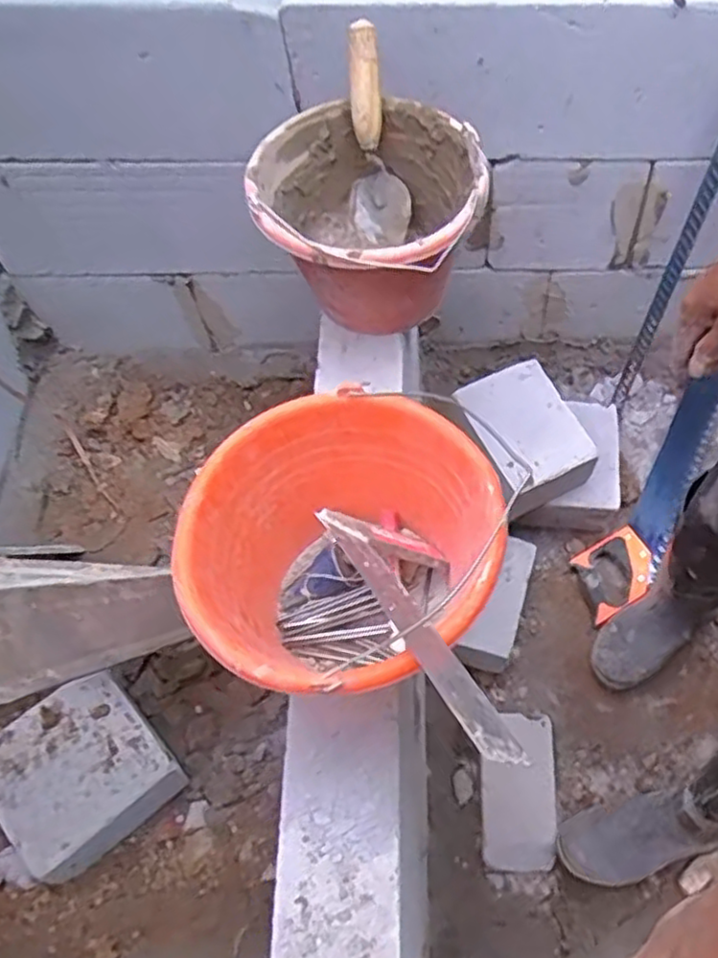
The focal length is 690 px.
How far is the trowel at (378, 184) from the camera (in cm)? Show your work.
Edge pixels: (371, 22), (374, 248)
Real span ≈ 25.2 cm
Apparent span = √((374 - 371)² + (248 - 22)²) = 226 px
Depth = focal length · real span / apparent span = 690 · 25.2 / 226 = 76.9 cm
